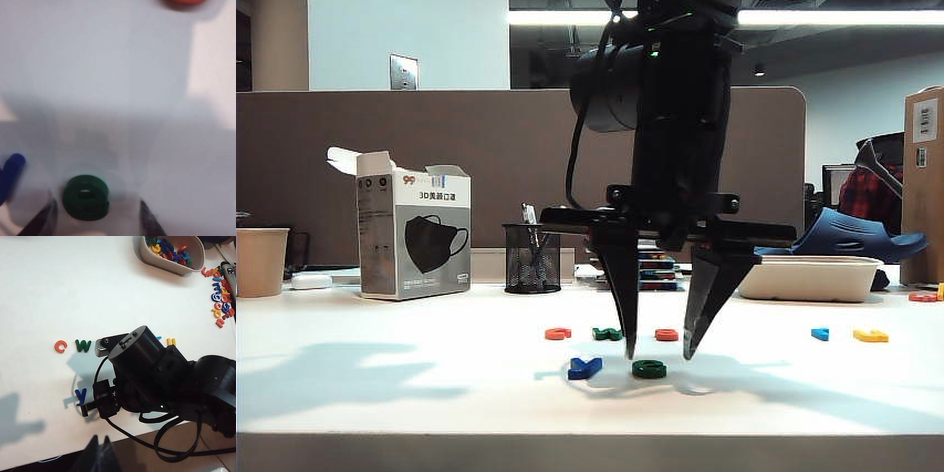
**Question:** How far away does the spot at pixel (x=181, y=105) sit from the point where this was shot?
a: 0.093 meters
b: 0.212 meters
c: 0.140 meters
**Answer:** a

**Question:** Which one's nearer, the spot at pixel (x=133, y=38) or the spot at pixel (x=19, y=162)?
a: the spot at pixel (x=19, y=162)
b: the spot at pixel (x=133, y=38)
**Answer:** b

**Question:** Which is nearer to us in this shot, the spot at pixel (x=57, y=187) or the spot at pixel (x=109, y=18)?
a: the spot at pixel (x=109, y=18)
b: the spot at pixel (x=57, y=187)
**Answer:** a

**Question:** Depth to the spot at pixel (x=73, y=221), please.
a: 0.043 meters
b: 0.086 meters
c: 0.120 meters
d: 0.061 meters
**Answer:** c

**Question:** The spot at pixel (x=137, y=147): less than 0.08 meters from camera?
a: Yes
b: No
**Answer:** b

